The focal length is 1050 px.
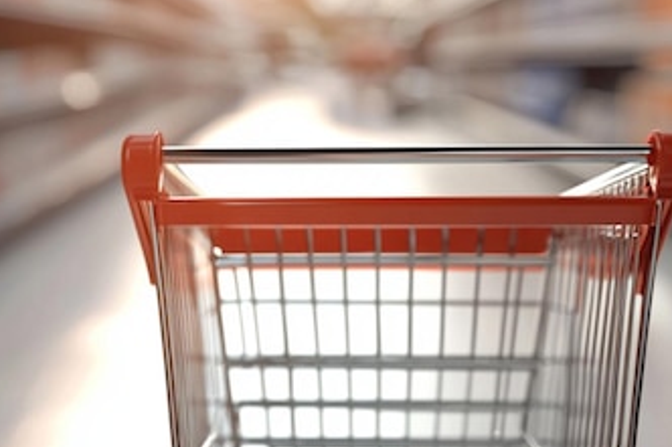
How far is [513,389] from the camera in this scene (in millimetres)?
1983

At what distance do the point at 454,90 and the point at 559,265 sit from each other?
32.9 ft

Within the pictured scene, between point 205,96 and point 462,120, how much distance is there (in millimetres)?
4270

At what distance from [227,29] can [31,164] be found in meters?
12.5

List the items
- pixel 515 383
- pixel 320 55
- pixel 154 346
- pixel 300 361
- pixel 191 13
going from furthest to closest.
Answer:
1. pixel 320 55
2. pixel 191 13
3. pixel 154 346
4. pixel 515 383
5. pixel 300 361

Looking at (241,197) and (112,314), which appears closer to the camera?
(241,197)

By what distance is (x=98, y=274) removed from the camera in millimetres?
3247

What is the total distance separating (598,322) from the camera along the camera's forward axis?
3.42 ft

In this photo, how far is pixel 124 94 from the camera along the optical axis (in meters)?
9.01

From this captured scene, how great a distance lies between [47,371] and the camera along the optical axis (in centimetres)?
224

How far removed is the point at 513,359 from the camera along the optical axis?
3.70ft

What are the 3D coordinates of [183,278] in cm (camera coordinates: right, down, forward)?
(-15, 5, 101)

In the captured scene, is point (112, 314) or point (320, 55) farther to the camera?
point (320, 55)

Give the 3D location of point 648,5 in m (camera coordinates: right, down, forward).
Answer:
(1.26, -0.88, 4.14)

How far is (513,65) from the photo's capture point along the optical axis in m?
8.16

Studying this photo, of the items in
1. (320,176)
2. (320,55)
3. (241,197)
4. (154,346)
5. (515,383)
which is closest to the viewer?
(241,197)

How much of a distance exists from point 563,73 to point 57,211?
11.7 feet

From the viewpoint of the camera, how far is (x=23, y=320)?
106 inches

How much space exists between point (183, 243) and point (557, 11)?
208 inches

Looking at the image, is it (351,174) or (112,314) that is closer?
(112,314)

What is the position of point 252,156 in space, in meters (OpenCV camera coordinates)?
(-0.07, -0.06, 0.87)

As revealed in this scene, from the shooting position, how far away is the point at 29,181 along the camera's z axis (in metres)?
4.32

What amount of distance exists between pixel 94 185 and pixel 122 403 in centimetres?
343
